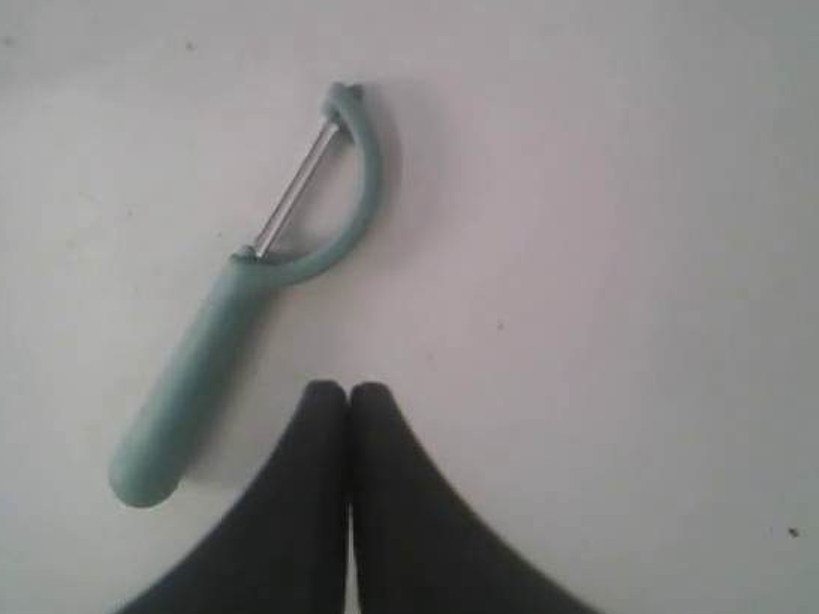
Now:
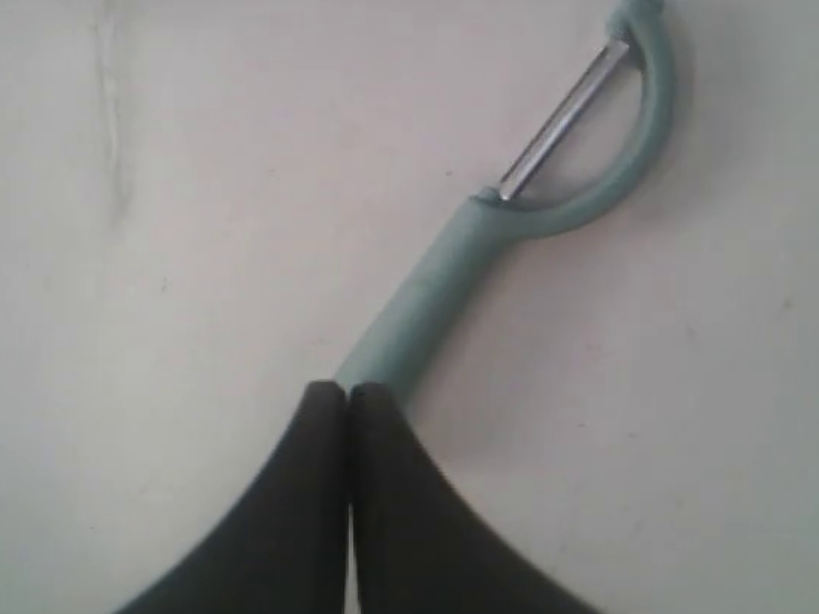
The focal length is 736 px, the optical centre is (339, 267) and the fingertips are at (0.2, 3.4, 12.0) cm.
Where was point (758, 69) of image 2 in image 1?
[445, 138]
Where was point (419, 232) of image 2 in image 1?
[196, 287]
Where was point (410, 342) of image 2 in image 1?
[193, 384]
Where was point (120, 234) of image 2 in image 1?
out of view
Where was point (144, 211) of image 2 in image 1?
out of view
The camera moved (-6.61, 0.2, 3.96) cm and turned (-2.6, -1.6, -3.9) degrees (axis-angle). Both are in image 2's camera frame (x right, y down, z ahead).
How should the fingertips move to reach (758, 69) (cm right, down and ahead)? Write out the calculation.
Match in image 1: (445, 138)
Lens distortion: small
Corrected for the turn = (445, 138) rotated by (2.6, 1.6, 3.9) degrees = (477, 111)
Parallax in x = 477 - 758 = -281 px
Pixels from centre = 477 - 339 = 138 px
Depth = (focal length * move right - pixels from centre * move ahead) / parallax = (736 * (-6.61) - 138 * 3.96) / (-281) = (-4864.96 - 546.48) / (-281) = -5411.44 / (-281) = 19.3 cm
Right of the camera ~ 10.8 cm
Down from the camera ~ -5.1 cm
Offset = (right, down, depth) - fingertips = (10.8, -5.1, 19.3) - (0.2, 3.4, 12.0) = (10.6, -8.5, 7.3) cm
Between the fingers? no
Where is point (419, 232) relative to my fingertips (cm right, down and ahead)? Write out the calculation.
Match in image 1: (196, 287)
Lens distortion: small
Corrected for the turn = (196, 287) rotated by (2.6, 1.6, 3.9) degrees = (217, 245)
Parallax in x = 217 - 419 = -202 px
Pixels from centre = 217 - 339 = -122 px
Depth = (focal length * move right - pixels from centre * move ahead) / parallax = (736 * (-6.61) - (-122) * 3.96) / (-202) = (-4864.96 - (-483.12)) / (-202) = -4381.84 / (-202) = 21.7 cm
Right of the camera = (x - centre x) * depth / focal length = (419 - 339) * 21.7 / 736 = 2.4 cm
Down from the camera = (y - centre y) * depth / focal length = (232 - 267) * 21.7 / 736 = -1.0 cm
Offset = (right, down, depth) - fingertips = (2.4, -1.0, 21.7) - (0.2, 3.4, 12.0) = (2.2, -4.4, 9.7) cm
Between the fingers? no
